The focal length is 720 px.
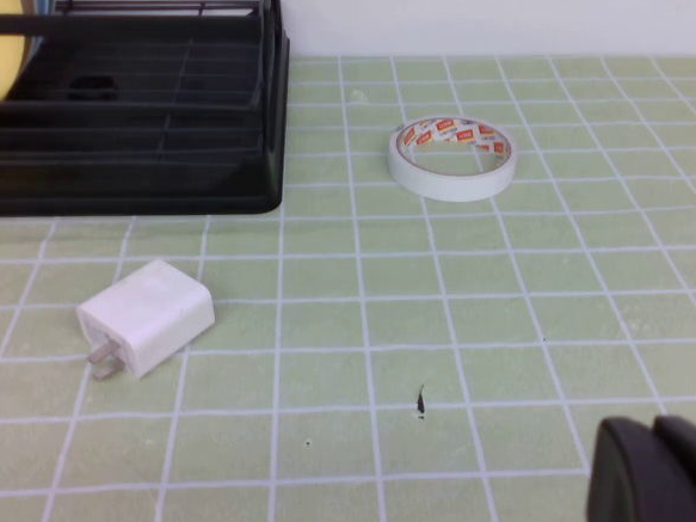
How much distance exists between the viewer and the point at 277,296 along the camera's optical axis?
42.2 cm

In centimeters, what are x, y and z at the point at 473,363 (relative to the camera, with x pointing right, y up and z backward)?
(6.8, -5.5, -38.8)

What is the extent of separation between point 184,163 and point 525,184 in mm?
238

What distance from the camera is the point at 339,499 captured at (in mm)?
324

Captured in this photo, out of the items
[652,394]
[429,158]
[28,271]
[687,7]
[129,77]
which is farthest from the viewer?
[687,7]

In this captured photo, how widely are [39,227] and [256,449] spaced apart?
21.9 cm

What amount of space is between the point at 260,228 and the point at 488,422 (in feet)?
0.644

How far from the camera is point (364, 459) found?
341mm

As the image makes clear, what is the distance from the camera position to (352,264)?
447 mm

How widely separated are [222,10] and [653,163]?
39.6cm

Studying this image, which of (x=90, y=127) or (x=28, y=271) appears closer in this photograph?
(x=28, y=271)

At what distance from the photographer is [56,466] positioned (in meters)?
0.333

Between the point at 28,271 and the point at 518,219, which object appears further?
the point at 518,219

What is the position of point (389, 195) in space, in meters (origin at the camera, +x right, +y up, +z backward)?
(0.029, 0.046, -0.504)

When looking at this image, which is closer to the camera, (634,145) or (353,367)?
(353,367)

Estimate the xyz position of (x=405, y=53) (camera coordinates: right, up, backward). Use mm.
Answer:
(54, 194, -683)

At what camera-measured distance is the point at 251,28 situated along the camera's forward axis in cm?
44.6

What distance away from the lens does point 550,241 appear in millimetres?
471

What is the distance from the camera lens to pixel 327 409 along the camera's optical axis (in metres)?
0.362

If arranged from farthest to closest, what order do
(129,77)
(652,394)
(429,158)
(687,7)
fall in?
(687,7) → (129,77) → (429,158) → (652,394)

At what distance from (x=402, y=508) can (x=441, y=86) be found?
41.0cm

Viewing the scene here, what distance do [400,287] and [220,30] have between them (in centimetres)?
18.6

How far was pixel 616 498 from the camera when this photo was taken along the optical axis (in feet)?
0.336
